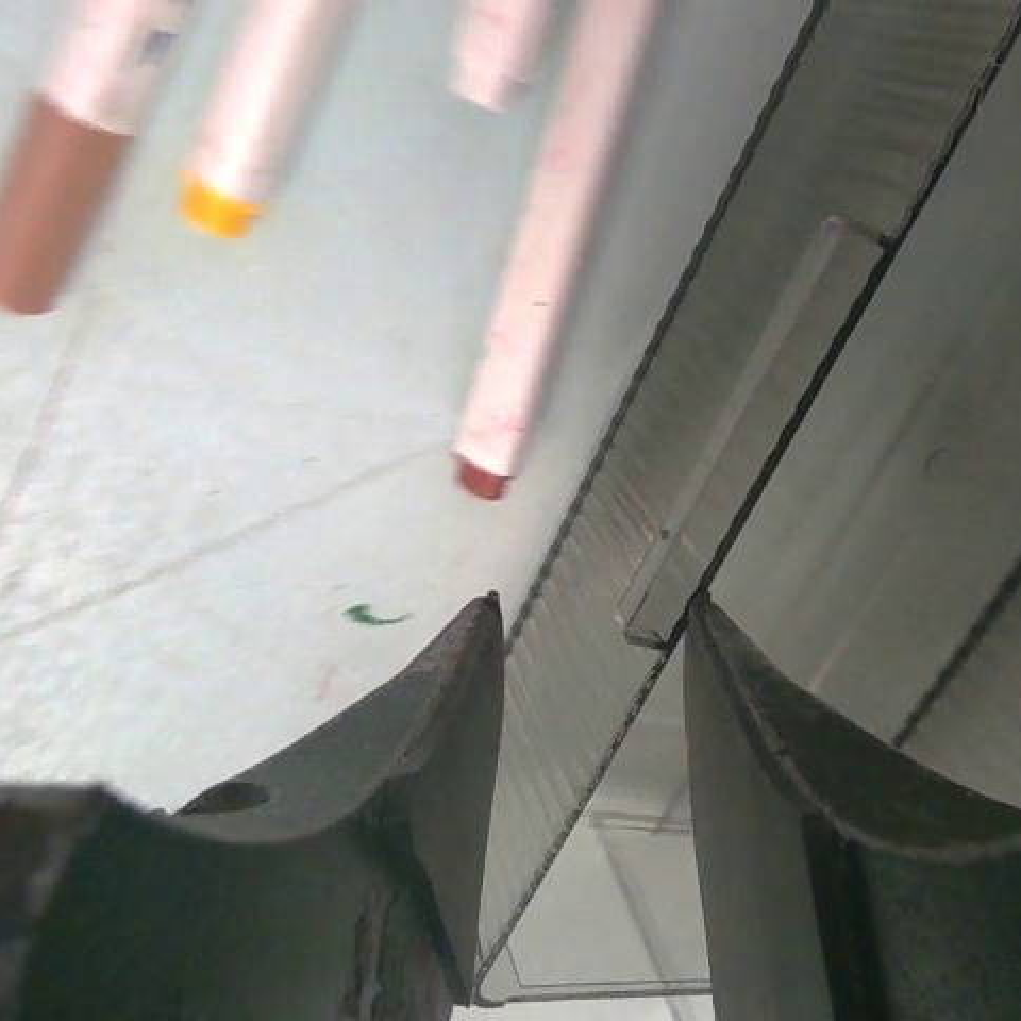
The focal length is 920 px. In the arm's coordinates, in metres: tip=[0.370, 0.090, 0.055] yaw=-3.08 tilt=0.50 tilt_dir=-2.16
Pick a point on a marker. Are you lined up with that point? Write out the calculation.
Marker: pixel (609, 41)
Where the gripper would land: (521, 492)
Offset right in the image ≈ 0.017 m
Offset up in the image ≈ 0.082 m
Image right, in the arm's axes = (cos(yaw), sin(yaw)) = (cos(-3.08), sin(-3.08)) = (-0.998, -0.062)
Image up, in the arm's axes = (-sin(yaw), cos(yaw)) = (0.062, -0.998)
Move = offset right · image right + offset up · image up = 0.017 · (-0.998, -0.062) + 0.082 · (0.062, -0.998) = (-0.012, -0.083) m
Goal = tip + move = (0.370, 0.090) + (-0.012, -0.083) = (0.358, 0.007) m
Length of the move = √((-0.012)² + (-0.083)²) = 0.084 m
Lined up (within 0.02 m)? 0.084 ≥ 0.02, so no
